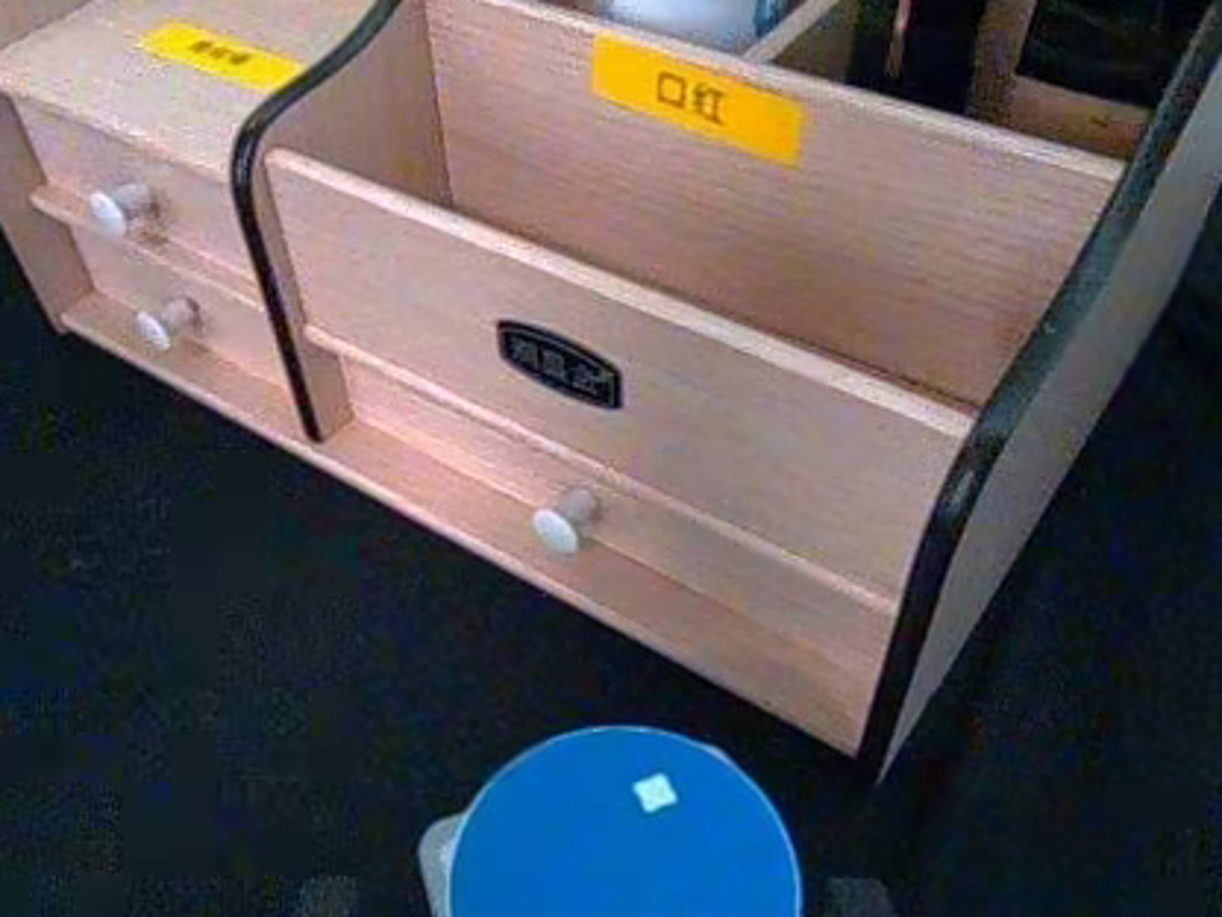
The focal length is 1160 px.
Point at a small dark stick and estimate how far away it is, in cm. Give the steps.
Location: (920, 1)
Opposite edges: (859, 0), (980, 24)
Size in pixels = sqrt((980 - 859)^2 + (24 - 0)^2) = 123 px
Real size ≈ 2.4 cm
Depth = focal length * real size / size in pixels = 1160 * 2.4 / 123 = 22.6 cm
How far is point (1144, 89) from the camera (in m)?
0.206
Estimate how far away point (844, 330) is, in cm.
25.7
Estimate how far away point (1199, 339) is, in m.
0.317
